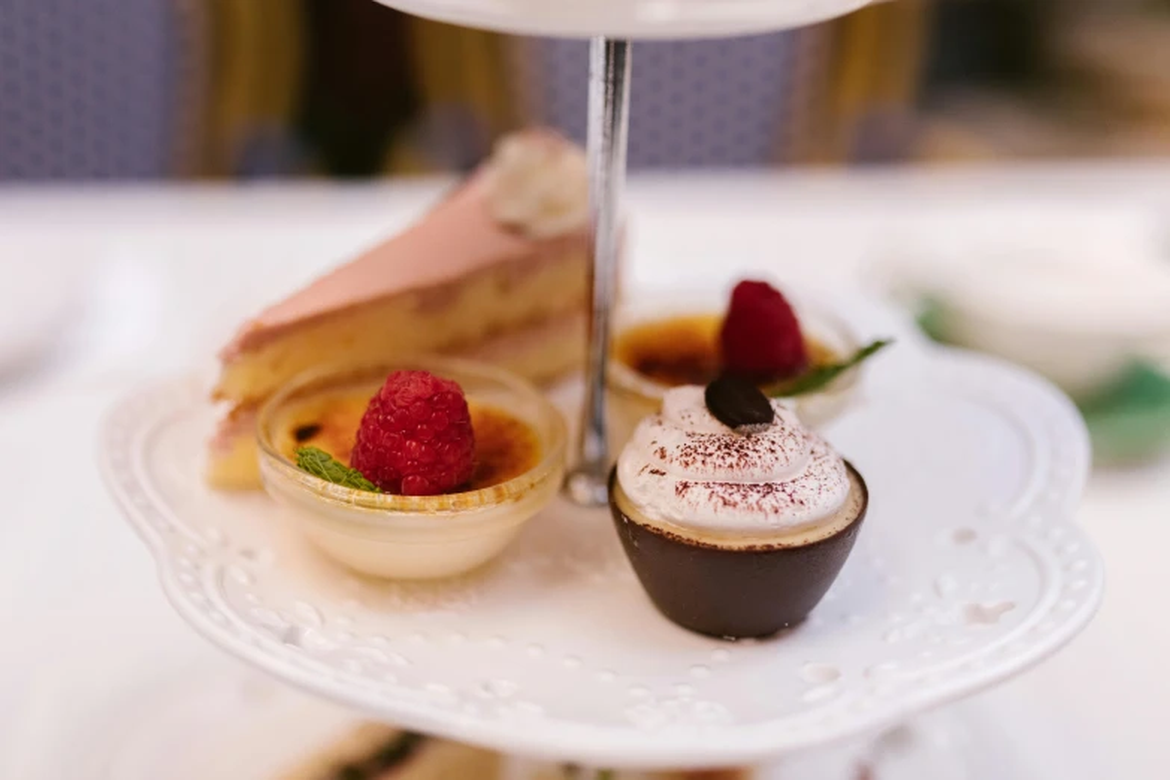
Would you say the chocolate cup lies more than 100 mm from where the camera is?
A: No
B: Yes
B: Yes
What's the depth of the cake slice in this frame?
A: 390 mm
B: 234 mm
A: 390 mm
I want to know how far the glass dessert bowl @ column 413, row 519 is from the camera.
A: 142 mm
B: 312 mm
B: 312 mm
How much distance separates the camera from the spot at pixel column 764, row 502?
A: 304 mm
B: 583 mm
A: 304 mm
Let me know how far beyond the raspberry @ column 416, row 437 the spot at pixel column 478, row 269 sits along the viewing direction.
A: 188 mm
B: 86 mm
B: 86 mm
